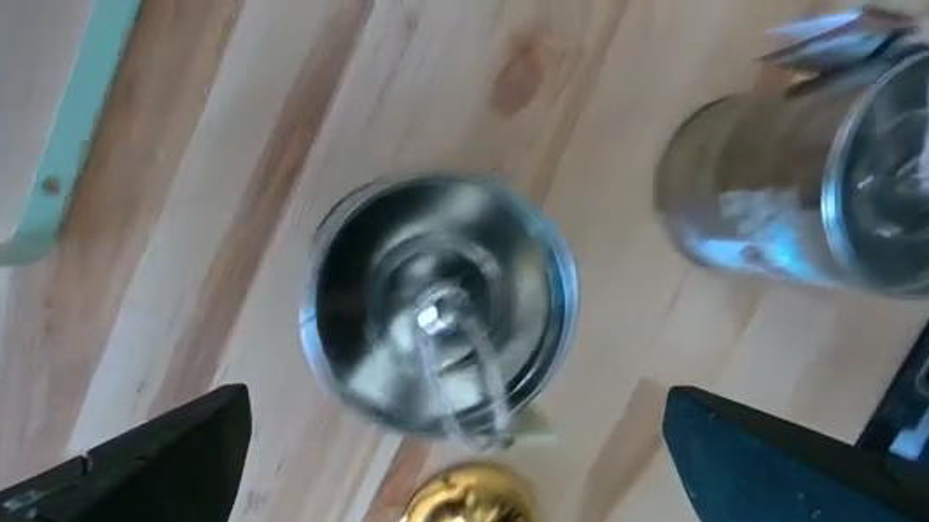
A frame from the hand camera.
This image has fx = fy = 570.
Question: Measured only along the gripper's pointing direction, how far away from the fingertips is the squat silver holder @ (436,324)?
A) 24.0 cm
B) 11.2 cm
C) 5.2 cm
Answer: C

